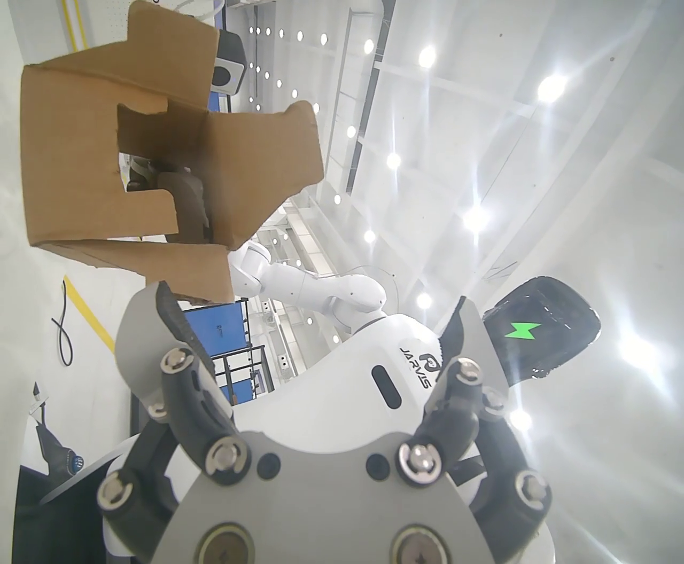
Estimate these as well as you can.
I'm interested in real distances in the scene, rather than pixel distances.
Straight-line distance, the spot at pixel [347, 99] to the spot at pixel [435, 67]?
~2.08 m
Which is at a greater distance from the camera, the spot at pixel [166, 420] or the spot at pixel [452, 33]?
the spot at pixel [452, 33]
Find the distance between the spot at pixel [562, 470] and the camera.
~3.12 m
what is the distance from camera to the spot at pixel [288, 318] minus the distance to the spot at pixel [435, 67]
~2.81 m
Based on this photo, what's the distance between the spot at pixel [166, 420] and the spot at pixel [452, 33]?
~5.43 m
